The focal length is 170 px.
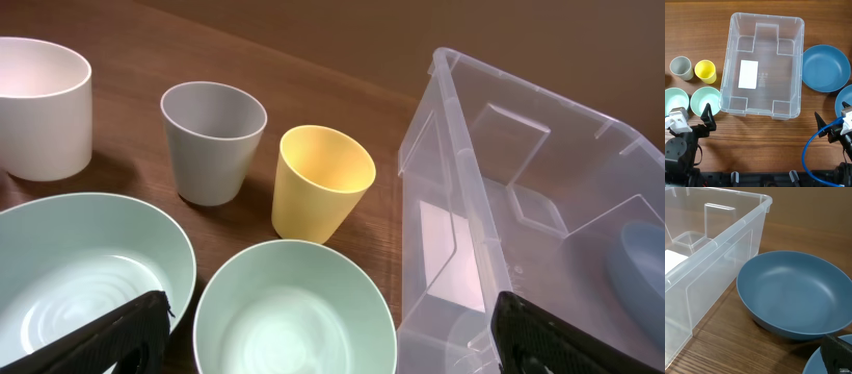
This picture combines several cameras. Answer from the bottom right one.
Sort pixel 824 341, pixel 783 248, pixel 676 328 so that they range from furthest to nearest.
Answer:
pixel 783 248, pixel 676 328, pixel 824 341

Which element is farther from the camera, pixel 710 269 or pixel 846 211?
pixel 846 211

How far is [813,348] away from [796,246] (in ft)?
0.996

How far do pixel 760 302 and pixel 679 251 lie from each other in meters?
0.261

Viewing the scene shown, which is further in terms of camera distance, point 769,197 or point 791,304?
point 769,197

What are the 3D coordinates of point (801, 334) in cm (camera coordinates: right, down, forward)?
(5.4, 7.0, 22.1)

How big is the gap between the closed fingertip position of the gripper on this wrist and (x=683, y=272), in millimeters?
119

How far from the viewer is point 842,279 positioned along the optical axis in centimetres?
31.7

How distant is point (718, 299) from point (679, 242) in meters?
0.248

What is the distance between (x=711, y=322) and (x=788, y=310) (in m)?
0.136

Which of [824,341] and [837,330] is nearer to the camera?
[824,341]

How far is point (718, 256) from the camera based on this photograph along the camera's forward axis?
0.239 m

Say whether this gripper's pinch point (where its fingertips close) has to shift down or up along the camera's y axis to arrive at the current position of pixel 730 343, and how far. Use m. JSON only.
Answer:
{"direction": "down", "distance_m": 0.060}

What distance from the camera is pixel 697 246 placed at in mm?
446

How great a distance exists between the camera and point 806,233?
55.4 cm

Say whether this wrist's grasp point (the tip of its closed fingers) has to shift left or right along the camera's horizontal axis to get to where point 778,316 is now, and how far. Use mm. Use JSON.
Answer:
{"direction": "right", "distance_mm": 42}

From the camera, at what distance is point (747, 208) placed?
40.2cm

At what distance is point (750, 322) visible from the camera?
0.281 m

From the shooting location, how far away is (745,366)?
0.227 meters

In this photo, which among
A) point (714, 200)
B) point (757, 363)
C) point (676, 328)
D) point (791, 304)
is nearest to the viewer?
point (676, 328)

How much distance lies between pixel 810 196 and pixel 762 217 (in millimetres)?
266

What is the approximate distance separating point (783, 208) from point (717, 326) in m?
0.462

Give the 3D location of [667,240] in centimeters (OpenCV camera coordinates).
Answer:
(-24.8, -11.0, 44.0)

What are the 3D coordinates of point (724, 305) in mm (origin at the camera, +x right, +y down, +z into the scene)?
(-62, 45, 304)

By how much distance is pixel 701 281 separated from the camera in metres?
0.229

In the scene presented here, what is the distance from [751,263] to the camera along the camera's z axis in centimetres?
33.6

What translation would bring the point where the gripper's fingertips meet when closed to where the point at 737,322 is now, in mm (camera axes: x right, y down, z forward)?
(-27, 35, 184)
